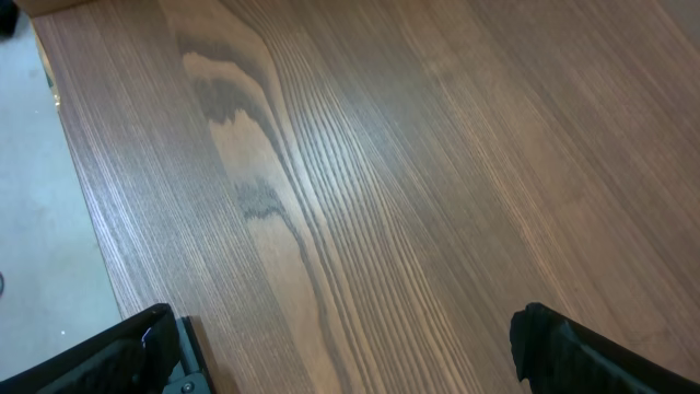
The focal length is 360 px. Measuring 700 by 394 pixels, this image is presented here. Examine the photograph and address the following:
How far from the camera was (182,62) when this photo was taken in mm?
428

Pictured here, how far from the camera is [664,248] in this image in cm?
41.3

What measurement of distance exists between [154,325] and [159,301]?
0.313 meters

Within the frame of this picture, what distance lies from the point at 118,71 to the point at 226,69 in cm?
12.6

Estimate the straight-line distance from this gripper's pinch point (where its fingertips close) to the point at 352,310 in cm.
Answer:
28.3

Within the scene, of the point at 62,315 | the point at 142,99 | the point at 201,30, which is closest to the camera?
the point at 62,315

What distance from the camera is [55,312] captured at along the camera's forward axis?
13.49 inches

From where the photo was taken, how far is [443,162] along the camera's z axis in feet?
1.376

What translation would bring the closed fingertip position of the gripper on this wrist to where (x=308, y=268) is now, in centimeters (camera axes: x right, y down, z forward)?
(-4.4, 4.0, 27.8)

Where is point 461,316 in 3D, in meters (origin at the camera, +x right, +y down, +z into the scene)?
(0.115, 0.125, 0.372)

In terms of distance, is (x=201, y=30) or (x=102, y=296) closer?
(x=102, y=296)

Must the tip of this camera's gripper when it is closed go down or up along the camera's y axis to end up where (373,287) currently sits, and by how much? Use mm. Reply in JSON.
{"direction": "down", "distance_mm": 60}

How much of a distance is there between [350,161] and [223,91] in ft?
0.570

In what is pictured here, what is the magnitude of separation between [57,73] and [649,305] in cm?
72.8

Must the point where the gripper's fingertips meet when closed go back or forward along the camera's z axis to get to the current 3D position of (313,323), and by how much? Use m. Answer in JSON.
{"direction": "forward", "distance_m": 0.264}

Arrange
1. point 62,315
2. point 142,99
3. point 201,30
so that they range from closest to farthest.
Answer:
point 62,315 < point 142,99 < point 201,30

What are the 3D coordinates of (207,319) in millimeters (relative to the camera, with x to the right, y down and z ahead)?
(-144, 121, 352)

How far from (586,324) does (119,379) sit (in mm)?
442

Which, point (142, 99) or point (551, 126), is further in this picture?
point (551, 126)

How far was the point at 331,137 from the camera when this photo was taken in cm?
41.6

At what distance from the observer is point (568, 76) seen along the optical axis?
47.1 centimetres

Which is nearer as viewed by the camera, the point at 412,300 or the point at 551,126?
the point at 412,300

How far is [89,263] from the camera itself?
35.8 cm

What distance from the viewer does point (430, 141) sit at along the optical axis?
16.76 inches

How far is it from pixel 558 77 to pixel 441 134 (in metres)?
0.191

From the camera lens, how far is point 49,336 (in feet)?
1.106

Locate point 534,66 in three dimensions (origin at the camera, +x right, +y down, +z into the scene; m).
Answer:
(0.243, -0.176, 0.470)
